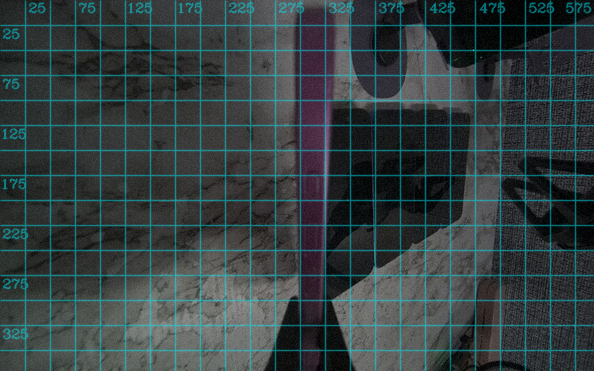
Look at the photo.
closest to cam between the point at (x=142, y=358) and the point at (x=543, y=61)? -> Of the point at (x=142, y=358) and the point at (x=543, y=61), nearest the camera position is the point at (x=142, y=358).
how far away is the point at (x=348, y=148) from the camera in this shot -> Relative to the camera, the point at (x=348, y=148) sits at a depth of 16.9 cm.
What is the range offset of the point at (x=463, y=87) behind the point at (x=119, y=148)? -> The depth of the point at (x=463, y=87) exceeds that of the point at (x=119, y=148) by 20.0 cm.
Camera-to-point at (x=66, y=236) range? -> The range from the camera to the point at (x=66, y=236) is 9.1 cm.
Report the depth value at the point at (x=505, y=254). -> The range from the camera to the point at (x=505, y=254) is 51.4 cm.
